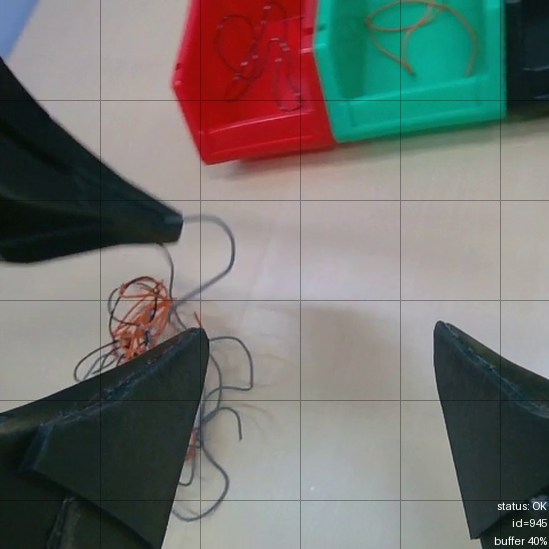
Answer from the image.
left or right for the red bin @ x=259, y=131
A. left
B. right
A
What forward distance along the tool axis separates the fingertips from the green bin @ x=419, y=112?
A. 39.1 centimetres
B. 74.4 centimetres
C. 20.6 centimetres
C
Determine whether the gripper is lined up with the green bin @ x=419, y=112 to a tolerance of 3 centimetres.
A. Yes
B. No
B
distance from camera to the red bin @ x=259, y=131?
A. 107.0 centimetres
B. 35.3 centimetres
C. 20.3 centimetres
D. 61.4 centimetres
B
